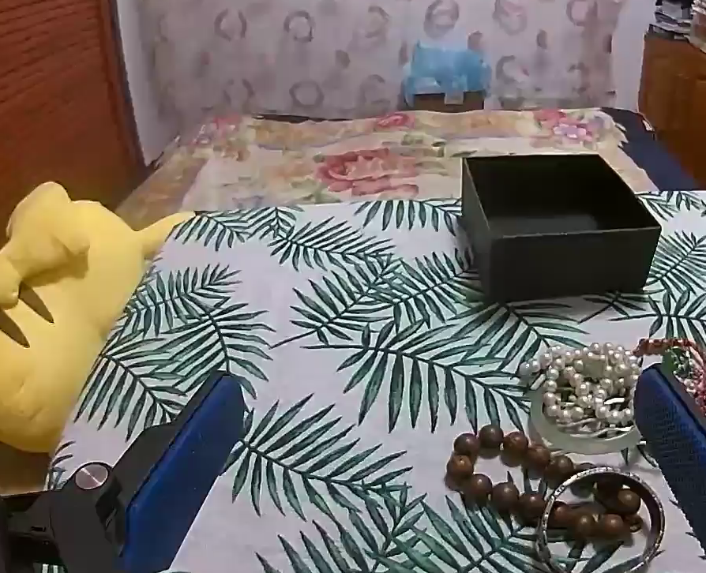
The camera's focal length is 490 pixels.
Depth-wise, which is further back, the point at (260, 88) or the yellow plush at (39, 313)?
In terms of distance to the camera, between the point at (260, 88) and the yellow plush at (39, 313) the larger belongs to the point at (260, 88).
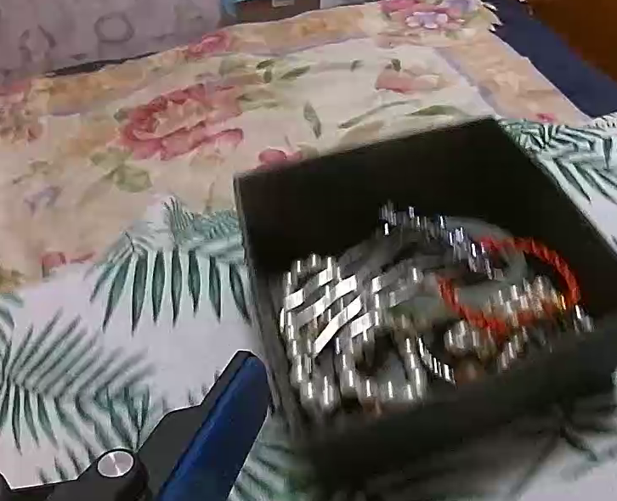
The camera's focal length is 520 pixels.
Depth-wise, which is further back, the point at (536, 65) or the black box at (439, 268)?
In terms of distance to the camera, between the point at (536, 65) and the black box at (439, 268) the larger belongs to the point at (536, 65).
